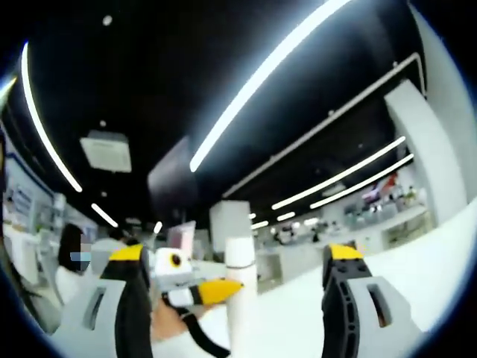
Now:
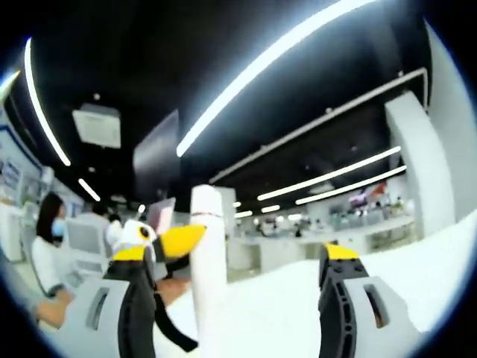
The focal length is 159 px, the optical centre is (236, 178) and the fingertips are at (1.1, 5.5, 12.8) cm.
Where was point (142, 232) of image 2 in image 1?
[174, 260]
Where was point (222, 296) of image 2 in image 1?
[251, 312]
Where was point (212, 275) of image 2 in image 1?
[243, 297]
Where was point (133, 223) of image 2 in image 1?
[163, 250]
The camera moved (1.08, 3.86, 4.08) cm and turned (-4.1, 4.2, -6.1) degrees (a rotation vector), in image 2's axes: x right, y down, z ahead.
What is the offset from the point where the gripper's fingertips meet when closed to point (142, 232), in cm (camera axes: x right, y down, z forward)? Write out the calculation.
Same point in image 1: (174, 260)
Lens distortion: too large to triangulate
Depth ~ 21.9 cm
Right of the camera ~ -15.5 cm
Down from the camera ~ 8.9 cm
From the fingertips = (right, down, depth) - fingertips = (-15.5, 8.9, 21.9) - (1.1, 5.5, 12.8) = (-16.6, 3.4, 9.1) cm
Between the fingers? no
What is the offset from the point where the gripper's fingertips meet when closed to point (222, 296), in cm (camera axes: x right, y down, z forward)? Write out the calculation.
Same point in image 1: (251, 312)
Lens distortion: too large to triangulate
Depth ~ 13.8 cm
Right of the camera ~ -1.5 cm
Down from the camera ~ 12.8 cm
From the fingertips = (right, down, depth) - fingertips = (-1.5, 12.8, 13.8) - (1.1, 5.5, 12.8) = (-2.6, 7.3, 1.0) cm
Between the fingers? no
